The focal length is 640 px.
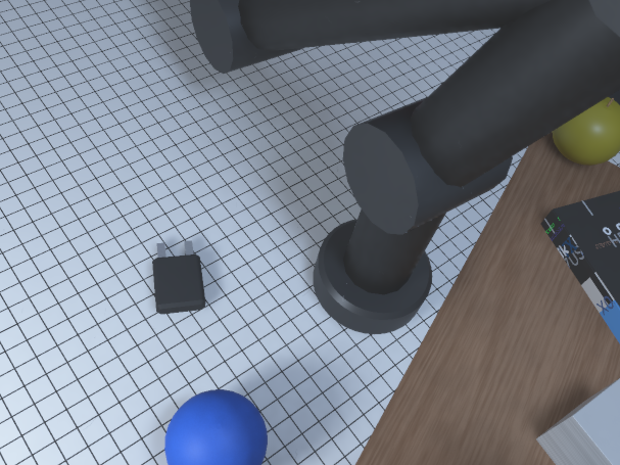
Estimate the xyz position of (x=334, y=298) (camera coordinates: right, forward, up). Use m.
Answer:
(0.019, 0.498, -0.052)

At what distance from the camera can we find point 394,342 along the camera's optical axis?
1.704 feet

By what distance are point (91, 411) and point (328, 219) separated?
252mm

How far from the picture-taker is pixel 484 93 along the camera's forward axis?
303mm

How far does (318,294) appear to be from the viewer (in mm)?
523

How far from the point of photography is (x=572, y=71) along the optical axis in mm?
259

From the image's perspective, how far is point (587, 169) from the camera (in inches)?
26.19

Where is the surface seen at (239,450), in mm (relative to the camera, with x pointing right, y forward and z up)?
(-43, 395, -134)

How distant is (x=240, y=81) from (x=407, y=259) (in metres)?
0.300

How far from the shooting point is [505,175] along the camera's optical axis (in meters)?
0.406

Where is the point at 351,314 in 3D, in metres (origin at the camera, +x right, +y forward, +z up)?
(0.033, 0.496, -0.064)

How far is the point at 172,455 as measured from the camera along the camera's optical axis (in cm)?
40.1

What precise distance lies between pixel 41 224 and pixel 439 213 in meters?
0.332

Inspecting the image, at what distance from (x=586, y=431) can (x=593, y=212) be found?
9.45 inches

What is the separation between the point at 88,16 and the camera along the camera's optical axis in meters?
0.674

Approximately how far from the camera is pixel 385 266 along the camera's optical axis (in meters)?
0.467
